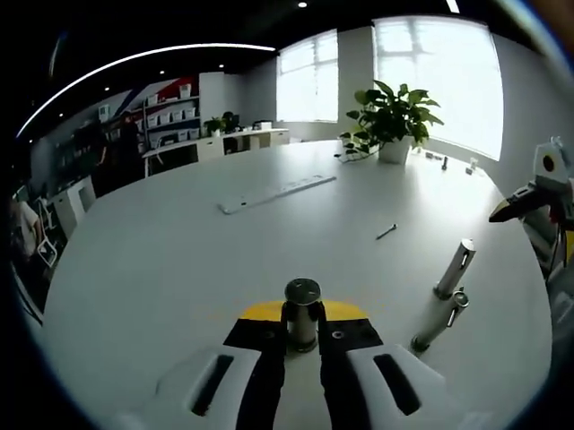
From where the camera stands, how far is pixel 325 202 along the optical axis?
347 mm

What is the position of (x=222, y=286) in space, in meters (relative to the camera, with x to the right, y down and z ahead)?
(-0.077, 0.068, 0.175)

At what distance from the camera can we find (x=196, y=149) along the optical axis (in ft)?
7.337

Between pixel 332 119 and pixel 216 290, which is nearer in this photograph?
pixel 216 290

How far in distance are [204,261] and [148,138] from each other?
5.046 metres

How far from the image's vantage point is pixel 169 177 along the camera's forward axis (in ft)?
1.813

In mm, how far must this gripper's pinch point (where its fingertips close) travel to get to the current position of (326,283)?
71

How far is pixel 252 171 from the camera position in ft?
1.778

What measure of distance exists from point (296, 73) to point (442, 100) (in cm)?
277.2

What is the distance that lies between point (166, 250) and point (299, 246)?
7.36 inches

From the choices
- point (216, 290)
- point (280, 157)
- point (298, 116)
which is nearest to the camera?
point (216, 290)

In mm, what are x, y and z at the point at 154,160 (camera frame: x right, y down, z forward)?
(-3031, -1227, 3022)

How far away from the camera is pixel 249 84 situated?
4.116 meters

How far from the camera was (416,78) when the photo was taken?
153.2 cm

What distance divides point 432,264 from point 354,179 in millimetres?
321

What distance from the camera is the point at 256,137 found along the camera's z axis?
3140 millimetres

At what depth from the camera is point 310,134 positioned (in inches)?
128.65

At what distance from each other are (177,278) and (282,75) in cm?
444.4

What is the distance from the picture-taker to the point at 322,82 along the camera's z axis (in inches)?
105.20

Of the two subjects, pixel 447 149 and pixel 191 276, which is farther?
pixel 447 149

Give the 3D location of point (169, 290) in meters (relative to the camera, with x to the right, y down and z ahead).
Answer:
(-0.139, 0.077, 0.160)

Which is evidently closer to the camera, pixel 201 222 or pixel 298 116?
pixel 201 222

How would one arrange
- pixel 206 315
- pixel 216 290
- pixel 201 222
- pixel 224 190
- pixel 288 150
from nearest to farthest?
1. pixel 206 315
2. pixel 216 290
3. pixel 201 222
4. pixel 224 190
5. pixel 288 150

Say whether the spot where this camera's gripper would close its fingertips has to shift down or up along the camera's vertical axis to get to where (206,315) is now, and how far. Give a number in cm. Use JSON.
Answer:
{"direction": "down", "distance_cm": 2.9}

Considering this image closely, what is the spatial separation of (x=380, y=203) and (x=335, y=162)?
13.05 inches

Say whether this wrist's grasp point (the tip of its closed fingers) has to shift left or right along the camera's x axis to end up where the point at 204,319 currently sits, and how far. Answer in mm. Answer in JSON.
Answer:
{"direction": "left", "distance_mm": 88}

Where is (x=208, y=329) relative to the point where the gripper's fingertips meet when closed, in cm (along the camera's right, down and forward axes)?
(-8.1, 3.6, 1.4)
